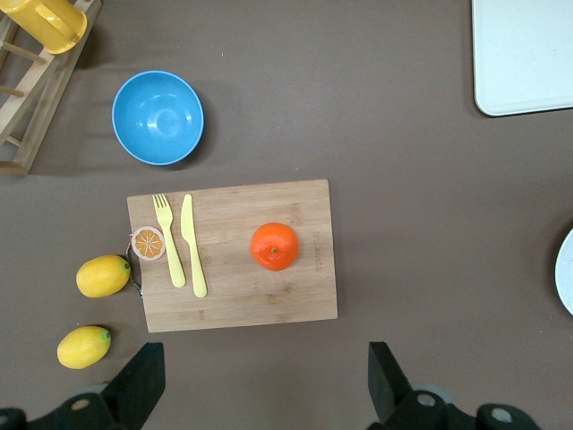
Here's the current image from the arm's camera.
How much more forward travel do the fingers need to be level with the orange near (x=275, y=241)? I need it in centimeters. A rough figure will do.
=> 36 centimeters.
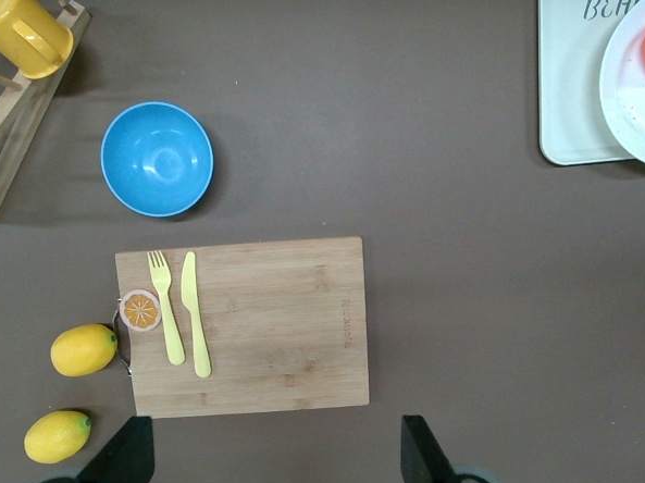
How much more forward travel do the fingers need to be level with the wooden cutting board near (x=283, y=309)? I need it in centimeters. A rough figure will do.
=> 41 centimeters.
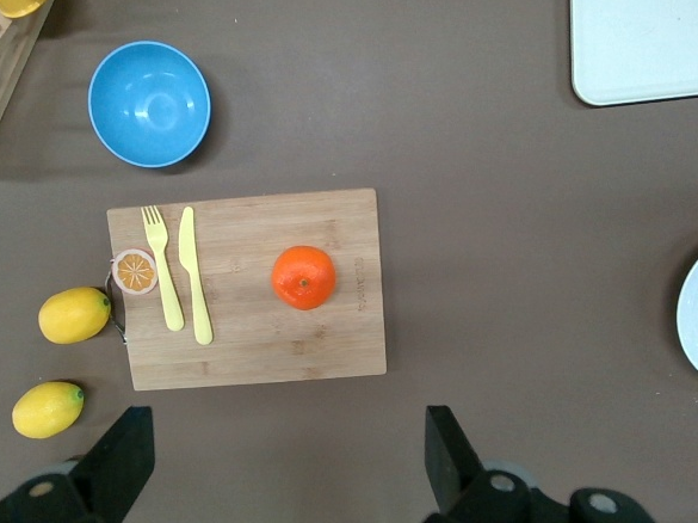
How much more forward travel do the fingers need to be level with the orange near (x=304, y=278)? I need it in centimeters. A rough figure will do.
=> 35 centimeters.
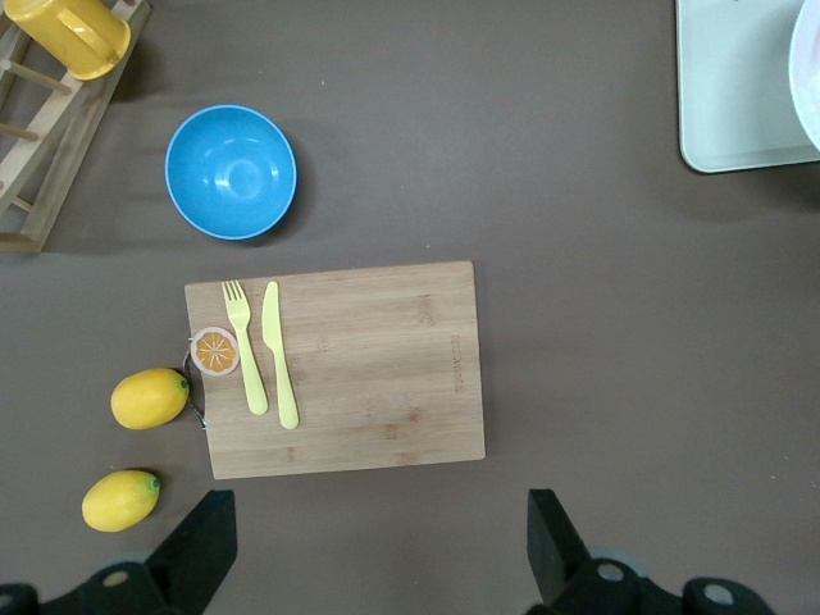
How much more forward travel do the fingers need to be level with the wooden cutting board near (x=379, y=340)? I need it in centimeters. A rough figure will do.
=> 41 centimeters.
